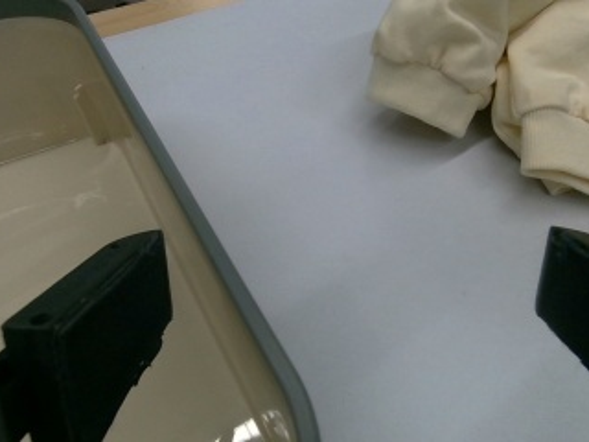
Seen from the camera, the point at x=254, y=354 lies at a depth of 0.10 m.
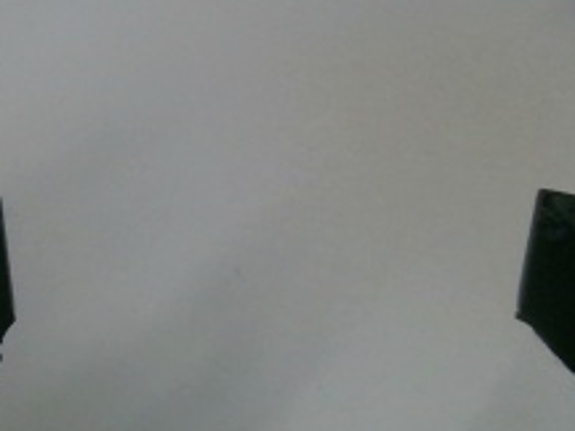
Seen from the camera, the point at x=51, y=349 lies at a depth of 0.17 m.
